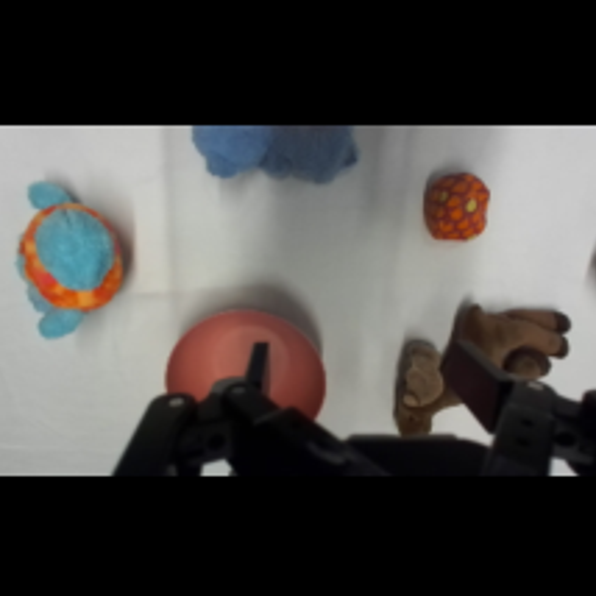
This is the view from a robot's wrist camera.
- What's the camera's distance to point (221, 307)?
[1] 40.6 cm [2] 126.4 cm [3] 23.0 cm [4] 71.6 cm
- 1
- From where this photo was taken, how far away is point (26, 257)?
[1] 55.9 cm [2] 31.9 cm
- 2
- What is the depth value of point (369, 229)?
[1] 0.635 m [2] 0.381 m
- 2
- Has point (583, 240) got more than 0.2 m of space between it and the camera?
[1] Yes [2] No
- 1
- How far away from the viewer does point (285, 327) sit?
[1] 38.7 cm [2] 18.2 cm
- 1
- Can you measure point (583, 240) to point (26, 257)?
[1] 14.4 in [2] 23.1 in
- 2
